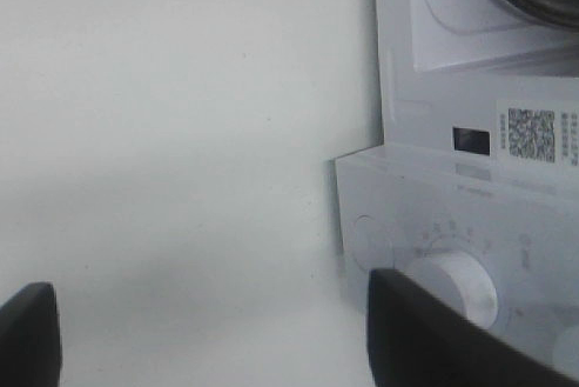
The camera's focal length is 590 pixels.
(1) Does the white dial at (452, 288) lie closer than 0.11m to the tips of the claw? Write 1 for yes and 0 for no.
Solution: 0
